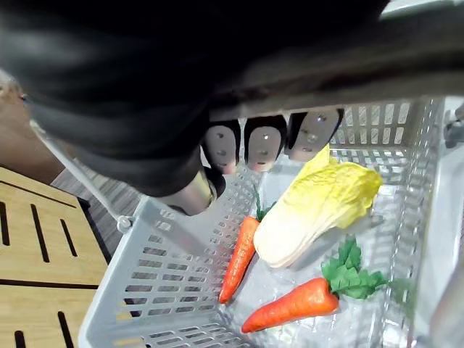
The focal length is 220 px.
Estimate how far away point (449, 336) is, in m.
0.093
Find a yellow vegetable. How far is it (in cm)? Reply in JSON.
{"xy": [330, 193], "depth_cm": 25.8}
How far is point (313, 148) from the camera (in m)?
0.097
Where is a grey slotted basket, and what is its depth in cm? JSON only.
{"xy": [155, 300], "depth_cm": 24.6}
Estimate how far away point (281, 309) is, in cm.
26.6
